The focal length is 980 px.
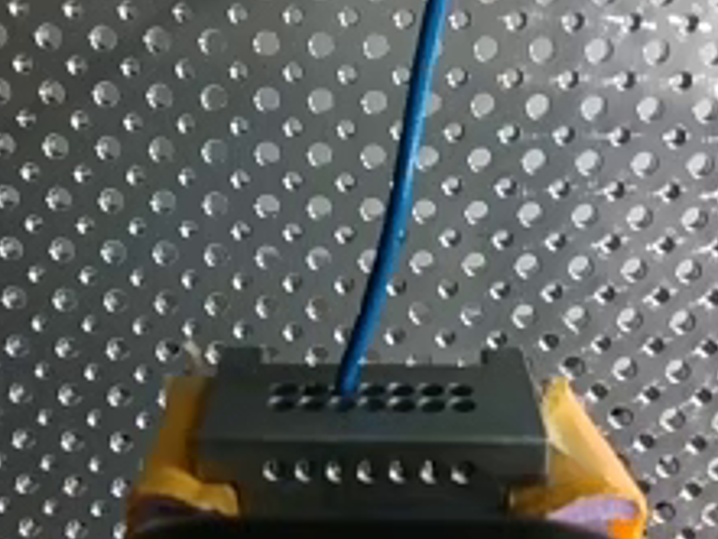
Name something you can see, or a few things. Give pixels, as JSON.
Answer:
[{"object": "connector", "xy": [371, 420]}]

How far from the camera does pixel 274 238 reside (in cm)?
37.4

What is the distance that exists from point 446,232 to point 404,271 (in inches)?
0.87

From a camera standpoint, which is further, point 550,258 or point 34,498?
point 34,498

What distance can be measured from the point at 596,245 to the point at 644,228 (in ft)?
0.06

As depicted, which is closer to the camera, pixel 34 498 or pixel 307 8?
pixel 307 8

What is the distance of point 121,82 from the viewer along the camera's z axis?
36.1 centimetres

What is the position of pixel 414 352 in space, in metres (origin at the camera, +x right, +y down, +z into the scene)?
(0.022, 0.033, 0.383)

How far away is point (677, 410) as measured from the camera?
38.6cm

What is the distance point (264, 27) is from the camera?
354 mm

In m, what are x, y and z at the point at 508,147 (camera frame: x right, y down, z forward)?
(0.055, -0.045, 0.361)

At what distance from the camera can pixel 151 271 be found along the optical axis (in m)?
0.38

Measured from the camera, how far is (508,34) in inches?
13.83

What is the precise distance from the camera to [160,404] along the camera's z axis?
395 millimetres

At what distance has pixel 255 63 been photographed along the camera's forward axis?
1.173 feet

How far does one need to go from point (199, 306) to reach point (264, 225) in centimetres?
4.2

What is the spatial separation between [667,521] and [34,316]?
0.875ft
